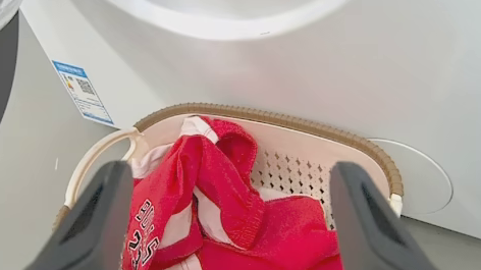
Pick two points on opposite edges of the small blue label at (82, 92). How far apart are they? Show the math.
Actual size ≈ 10.6 cm
Opposite edges: (66, 63), (100, 123)
Size in pixels = sqrt((100 - 66)^2 + (123 - 63)^2) = 69 px
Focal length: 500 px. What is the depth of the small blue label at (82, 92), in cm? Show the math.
Distance = focal length * actual size / size in pixels = 500 * 10.6 / 69 = 76.8 cm
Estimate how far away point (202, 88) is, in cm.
55.8
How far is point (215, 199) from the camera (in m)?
0.45
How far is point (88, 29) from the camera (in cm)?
60.4
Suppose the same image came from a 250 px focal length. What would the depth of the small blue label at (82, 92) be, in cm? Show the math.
Distance = focal length * actual size / size in pixels = 250 * 10.6 / 69 = 38.4 cm
